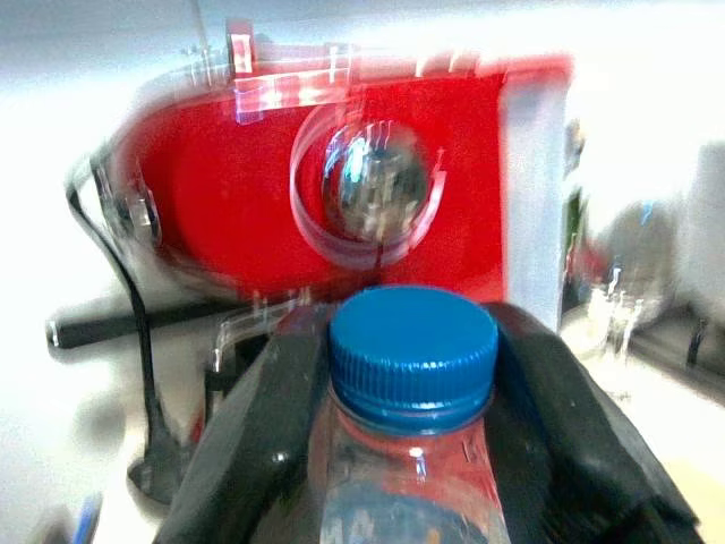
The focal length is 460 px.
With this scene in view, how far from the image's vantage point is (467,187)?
0.725 feet

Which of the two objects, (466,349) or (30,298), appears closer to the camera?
(466,349)

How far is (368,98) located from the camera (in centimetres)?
19.6

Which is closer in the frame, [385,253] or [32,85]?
[385,253]

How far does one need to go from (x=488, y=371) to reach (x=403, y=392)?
1.5 cm

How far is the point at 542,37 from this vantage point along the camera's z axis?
456 millimetres

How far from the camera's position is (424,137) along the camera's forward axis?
204 mm

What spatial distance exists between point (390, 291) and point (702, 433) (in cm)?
37.4

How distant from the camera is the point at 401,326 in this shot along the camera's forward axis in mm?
80

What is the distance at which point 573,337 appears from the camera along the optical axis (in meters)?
0.421

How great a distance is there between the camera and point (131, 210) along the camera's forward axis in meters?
0.229

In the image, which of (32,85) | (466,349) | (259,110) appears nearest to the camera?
(466,349)

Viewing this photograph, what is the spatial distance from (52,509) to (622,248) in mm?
579

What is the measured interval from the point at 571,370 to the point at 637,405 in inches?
14.97

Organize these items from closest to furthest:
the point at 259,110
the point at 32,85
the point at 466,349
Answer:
1. the point at 466,349
2. the point at 259,110
3. the point at 32,85

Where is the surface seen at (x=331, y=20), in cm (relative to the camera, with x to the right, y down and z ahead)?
(-3.0, -21.4, 39.4)

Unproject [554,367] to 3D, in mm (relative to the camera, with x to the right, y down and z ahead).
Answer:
(28, 14, 68)

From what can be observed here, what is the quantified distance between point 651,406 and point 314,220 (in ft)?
1.121

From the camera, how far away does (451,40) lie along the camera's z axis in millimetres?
430

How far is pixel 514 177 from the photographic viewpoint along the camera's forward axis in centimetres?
23.3

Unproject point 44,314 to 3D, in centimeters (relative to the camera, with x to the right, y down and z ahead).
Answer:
(-26.8, 3.7, 38.2)

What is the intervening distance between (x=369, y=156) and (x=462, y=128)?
0.049m
